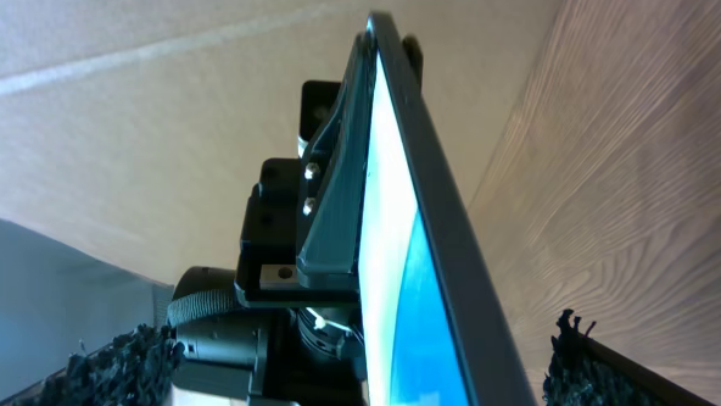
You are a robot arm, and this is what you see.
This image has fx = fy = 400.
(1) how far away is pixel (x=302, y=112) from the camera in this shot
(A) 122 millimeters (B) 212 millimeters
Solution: B
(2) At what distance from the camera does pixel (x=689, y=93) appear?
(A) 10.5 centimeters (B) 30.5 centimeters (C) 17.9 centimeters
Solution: B
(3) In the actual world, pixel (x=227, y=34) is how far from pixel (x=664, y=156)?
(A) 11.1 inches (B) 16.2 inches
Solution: B
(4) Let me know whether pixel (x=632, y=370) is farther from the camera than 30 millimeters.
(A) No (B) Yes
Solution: B
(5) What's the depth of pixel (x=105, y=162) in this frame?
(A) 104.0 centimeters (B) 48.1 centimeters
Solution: B
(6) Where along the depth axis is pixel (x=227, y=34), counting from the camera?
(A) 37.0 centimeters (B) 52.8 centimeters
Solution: A
